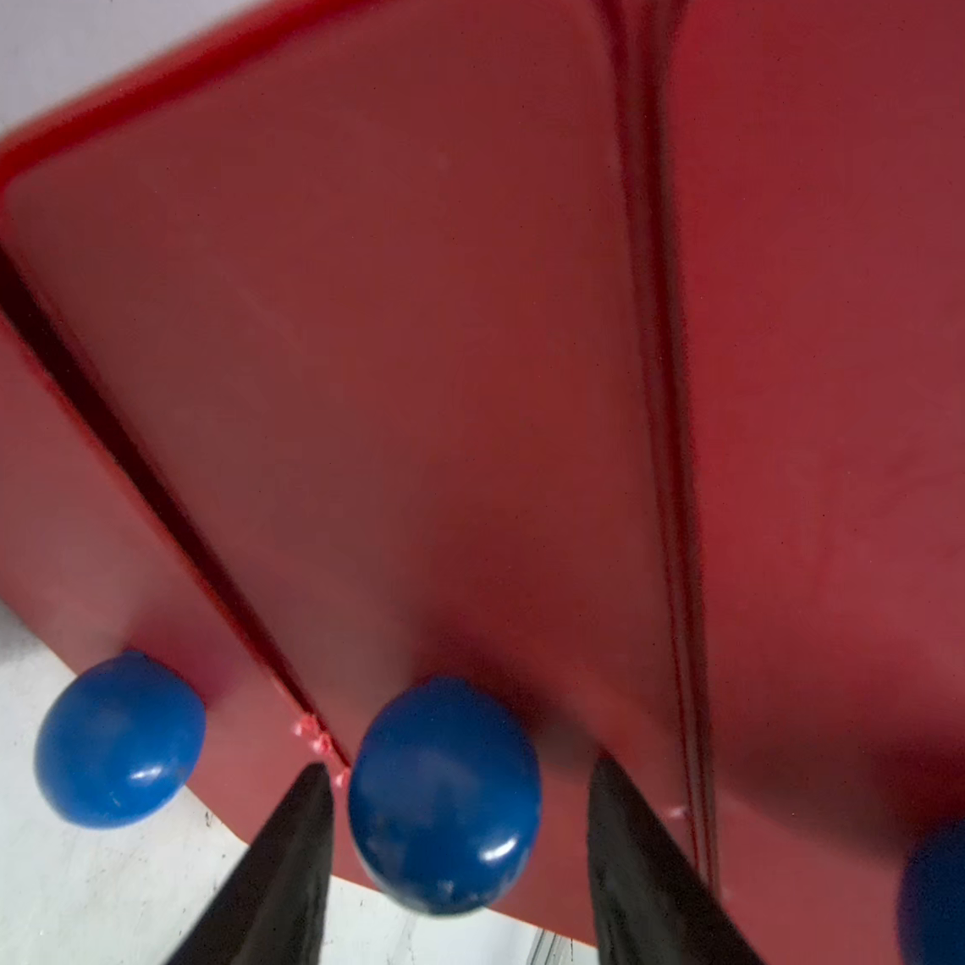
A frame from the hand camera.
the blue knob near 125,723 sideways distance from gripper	left 5.9 cm
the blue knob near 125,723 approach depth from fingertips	1.3 cm
